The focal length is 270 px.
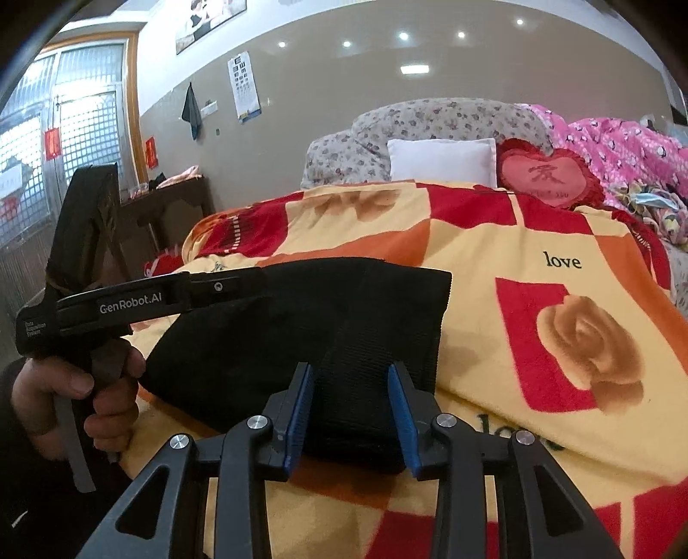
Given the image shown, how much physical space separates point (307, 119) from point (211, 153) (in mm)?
784

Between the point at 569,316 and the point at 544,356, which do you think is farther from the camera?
the point at 569,316

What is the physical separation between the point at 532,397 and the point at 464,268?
0.162m

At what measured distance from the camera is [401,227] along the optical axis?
330 millimetres

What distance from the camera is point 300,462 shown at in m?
0.121

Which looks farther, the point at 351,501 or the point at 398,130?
the point at 398,130

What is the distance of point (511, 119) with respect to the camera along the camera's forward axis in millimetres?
708

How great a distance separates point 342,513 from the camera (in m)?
0.094

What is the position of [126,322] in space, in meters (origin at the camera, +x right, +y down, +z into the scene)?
(-0.104, 0.008, 0.094)

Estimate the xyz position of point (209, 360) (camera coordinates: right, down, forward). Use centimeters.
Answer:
(-8.5, 3.5, 14.8)

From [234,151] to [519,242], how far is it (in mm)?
1808

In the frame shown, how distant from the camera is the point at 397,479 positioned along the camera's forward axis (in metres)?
0.106

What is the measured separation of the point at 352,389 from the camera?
119 mm

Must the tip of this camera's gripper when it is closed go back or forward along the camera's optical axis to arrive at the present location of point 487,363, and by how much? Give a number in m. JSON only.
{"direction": "forward", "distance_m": 0.027}

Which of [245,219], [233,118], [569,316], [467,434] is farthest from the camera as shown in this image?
[233,118]

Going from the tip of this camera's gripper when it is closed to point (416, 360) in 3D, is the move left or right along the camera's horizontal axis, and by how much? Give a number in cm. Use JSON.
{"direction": "right", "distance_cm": 3.4}

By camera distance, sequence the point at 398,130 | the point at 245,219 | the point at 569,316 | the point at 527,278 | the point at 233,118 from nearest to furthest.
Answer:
the point at 569,316
the point at 527,278
the point at 245,219
the point at 398,130
the point at 233,118

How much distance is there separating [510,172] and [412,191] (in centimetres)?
64.9

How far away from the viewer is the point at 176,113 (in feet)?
4.471

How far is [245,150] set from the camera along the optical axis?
4.706ft

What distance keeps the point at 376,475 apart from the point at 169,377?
14.3 cm

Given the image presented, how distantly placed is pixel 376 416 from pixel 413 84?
1519 millimetres

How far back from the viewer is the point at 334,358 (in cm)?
13.1

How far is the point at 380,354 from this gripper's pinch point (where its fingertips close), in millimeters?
20

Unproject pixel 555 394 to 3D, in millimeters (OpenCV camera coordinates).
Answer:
(130, 56, 119)

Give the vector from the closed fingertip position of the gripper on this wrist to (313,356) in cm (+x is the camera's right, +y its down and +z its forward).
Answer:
(-1.8, -1.0, 0.7)
